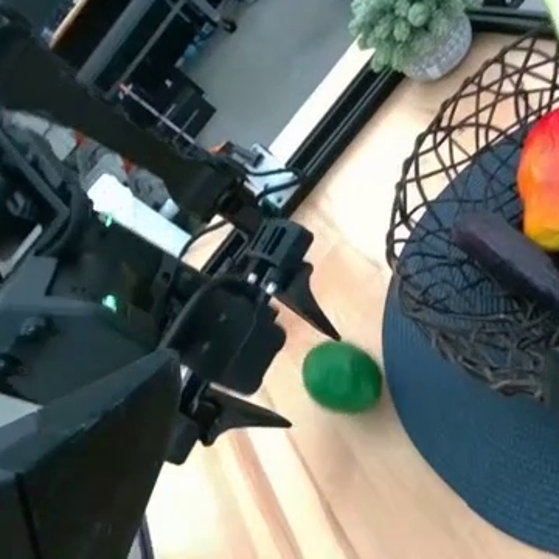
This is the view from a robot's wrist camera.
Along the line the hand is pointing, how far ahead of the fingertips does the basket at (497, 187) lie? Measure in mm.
361 mm

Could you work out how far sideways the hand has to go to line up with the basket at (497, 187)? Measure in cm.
Right by 15.7 cm

